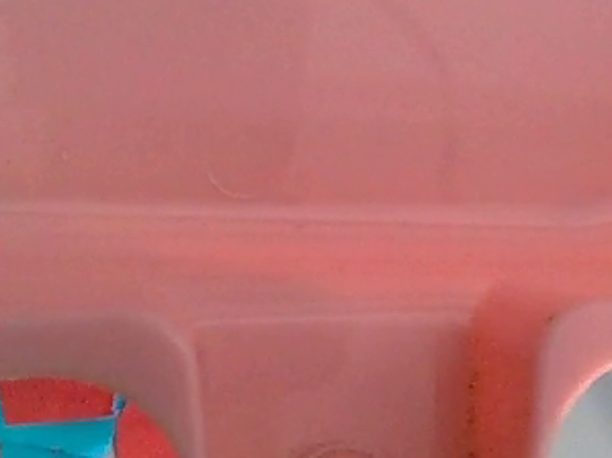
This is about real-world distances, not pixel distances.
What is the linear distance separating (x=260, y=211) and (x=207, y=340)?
0.092 feet

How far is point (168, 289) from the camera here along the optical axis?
0.209 feet

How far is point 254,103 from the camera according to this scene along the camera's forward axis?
0.273 ft

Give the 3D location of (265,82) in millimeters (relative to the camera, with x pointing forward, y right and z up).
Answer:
(83, -4, 15)

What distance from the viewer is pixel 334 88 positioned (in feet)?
0.28

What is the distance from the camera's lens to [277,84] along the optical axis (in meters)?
0.08

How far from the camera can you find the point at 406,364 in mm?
59

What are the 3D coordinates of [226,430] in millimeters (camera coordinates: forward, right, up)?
(57, -6, -15)

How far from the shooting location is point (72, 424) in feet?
1.05

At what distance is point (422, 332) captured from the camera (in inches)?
2.34

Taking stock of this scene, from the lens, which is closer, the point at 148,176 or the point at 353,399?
the point at 353,399

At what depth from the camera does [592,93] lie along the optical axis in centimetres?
8.7

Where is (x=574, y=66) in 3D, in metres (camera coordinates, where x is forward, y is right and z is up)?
(0.086, 0.028, 0.017)

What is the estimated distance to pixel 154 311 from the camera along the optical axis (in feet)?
0.18

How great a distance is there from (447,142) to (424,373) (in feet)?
0.11

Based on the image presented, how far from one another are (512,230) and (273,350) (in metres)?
0.04

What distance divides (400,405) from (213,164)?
0.114 feet

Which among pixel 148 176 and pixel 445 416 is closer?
pixel 445 416

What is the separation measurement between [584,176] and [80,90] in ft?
0.17

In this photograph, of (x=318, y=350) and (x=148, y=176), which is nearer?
(x=318, y=350)
